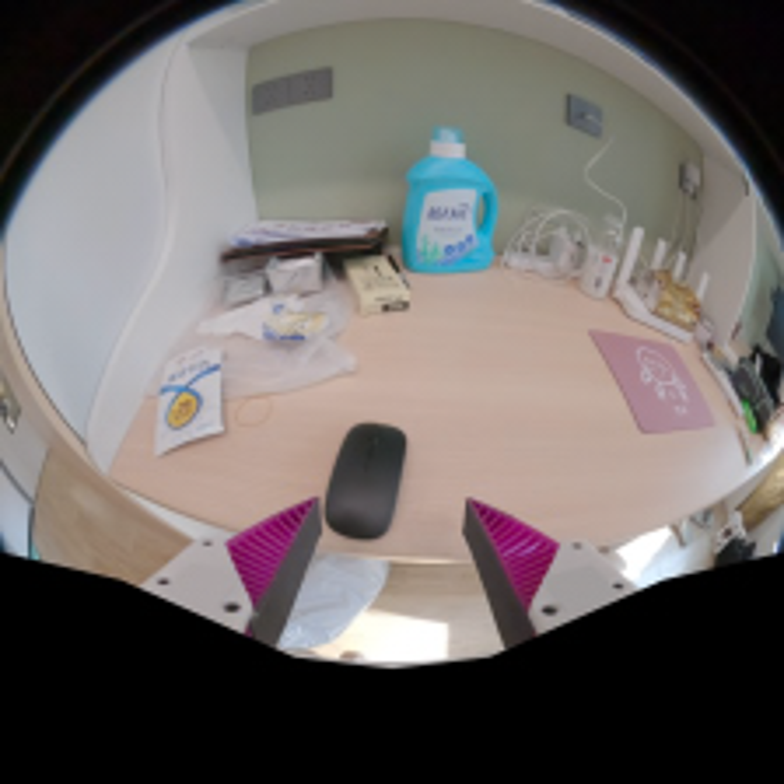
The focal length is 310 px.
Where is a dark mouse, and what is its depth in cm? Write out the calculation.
Location: (369, 467)
Edges: (334, 474), (396, 487)
Apparent span = sqrt((396 - 334)**2 + (487 - 474)**2) = 63 px
Real span ~ 5.1 cm
Distance = focal length * real span / apparent span = 310 * 5.1 / 63 = 25.1 cm
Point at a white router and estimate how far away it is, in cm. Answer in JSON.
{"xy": [624, 292], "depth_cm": 48.2}
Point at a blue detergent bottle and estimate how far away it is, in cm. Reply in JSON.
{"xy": [442, 232], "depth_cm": 46.4}
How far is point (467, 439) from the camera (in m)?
0.29
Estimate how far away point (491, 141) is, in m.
0.42
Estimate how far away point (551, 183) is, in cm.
46.1
